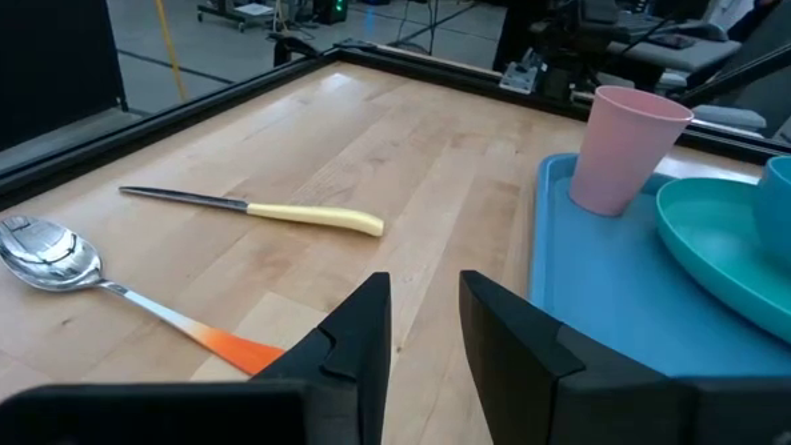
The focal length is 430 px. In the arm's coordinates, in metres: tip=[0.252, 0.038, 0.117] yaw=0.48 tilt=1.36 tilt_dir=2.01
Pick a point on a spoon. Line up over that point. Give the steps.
Spoon: at (50, 257)
Where the gripper would land: below the image
Offset right in the image ≈ -0.193 m
Offset up in the image ≈ 0.119 m
Image right, in the arm's axes = (cos(yaw), sin(yaw)) = (cos(0.48), sin(0.48)) = (0.887, 0.462)
Image up, in the arm's axes = (-sin(yaw), cos(yaw)) = (-0.462, 0.887)
Move = offset right × image right + offset up × image up = -0.193 × (0.887, 0.462) + 0.119 × (-0.462, 0.887) = (-0.226, 0.016) m
Target = tip + move = (0.252, 0.038) + (-0.226, 0.016) = (0.026, 0.054) m
Length of the move = √((-0.226)² + 0.016²) = 0.227 m
Lined up to begin with (within 0.02 m)? 0.227 ≥ 0.02, so no
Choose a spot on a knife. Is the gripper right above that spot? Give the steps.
Knife: at (322, 216)
Where the gripper would land: below the image
Offset right in the image ≈ -0.037 m
Offset up in the image ≈ 0.205 m
Image right, in the arm's axes = (cos(yaw), sin(yaw)) = (cos(0.48), sin(0.48)) = (0.887, 0.462)
Image up, in the arm's axes = (-sin(yaw), cos(yaw)) = (-0.462, 0.887)
Move = offset right × image right + offset up × image up = -0.037 × (0.887, 0.462) + 0.205 × (-0.462, 0.887) = (-0.128, 0.165) m
Target = tip + move = (0.252, 0.038) + (-0.128, 0.165) = (0.124, 0.203) m
Length of the move = √((-0.128)² + 0.165²) = 0.209 m
Lined up (within 0.02 m)? 0.209 ≥ 0.02, so no
